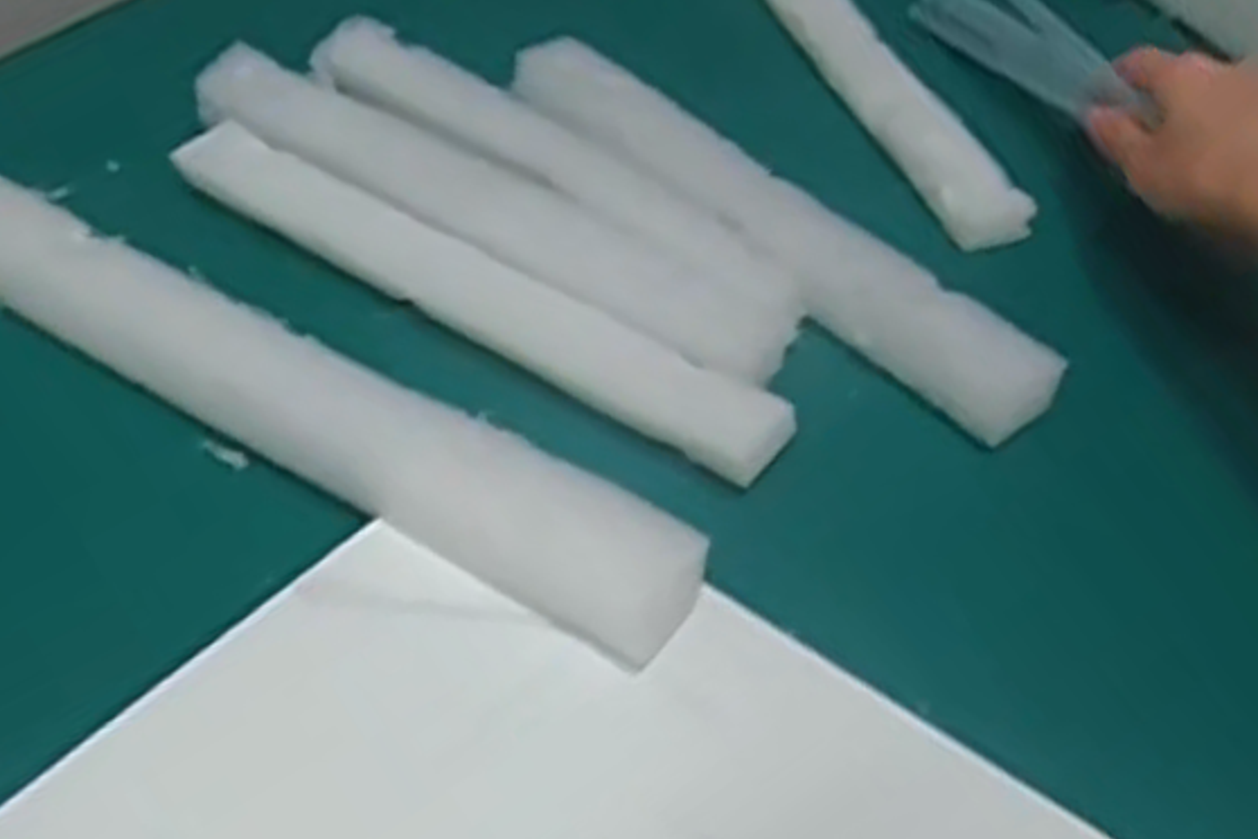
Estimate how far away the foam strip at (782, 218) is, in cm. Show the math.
Endpoints: (514, 65), (1044, 413)
Actual span ≈ 22.1 cm
Span in the image = sqrt((1044 - 514)^2 + (413 - 65)^2) = 634 px
Focal length ≈ 1630 px
Depth = focal length * actual span / span in the image = 1630 * 22.1 / 634 = 56.8 cm
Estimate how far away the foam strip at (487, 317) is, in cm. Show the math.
Endpoints: (175, 151), (779, 452)
Actual span ≈ 22.2 cm
Span in the image = sqrt((779 - 175)^2 + (452 - 151)^2) = 675 px
Depth = focal length * actual span / span in the image = 1630 * 22.2 / 675 = 53.6 cm
